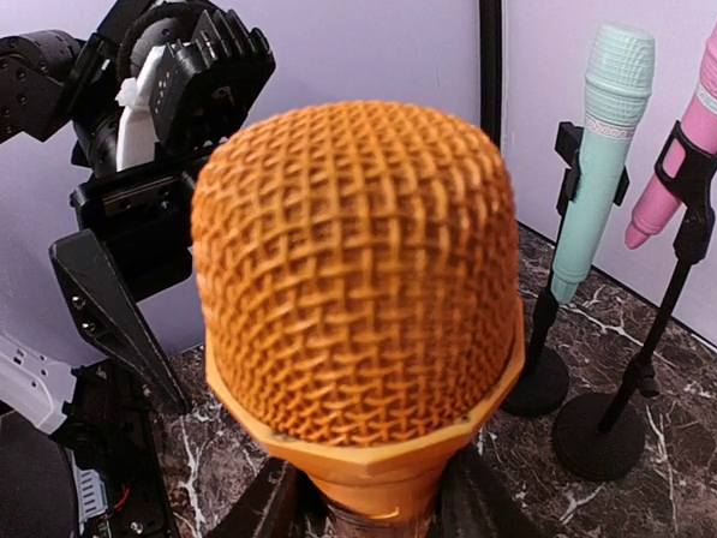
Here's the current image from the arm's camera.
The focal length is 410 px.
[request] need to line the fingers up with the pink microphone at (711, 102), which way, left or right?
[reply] Right.
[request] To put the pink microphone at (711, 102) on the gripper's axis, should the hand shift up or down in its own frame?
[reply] Up.
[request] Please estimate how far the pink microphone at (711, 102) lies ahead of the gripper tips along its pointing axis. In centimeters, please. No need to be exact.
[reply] About 13cm.
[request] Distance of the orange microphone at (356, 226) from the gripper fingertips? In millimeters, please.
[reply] About 72mm.
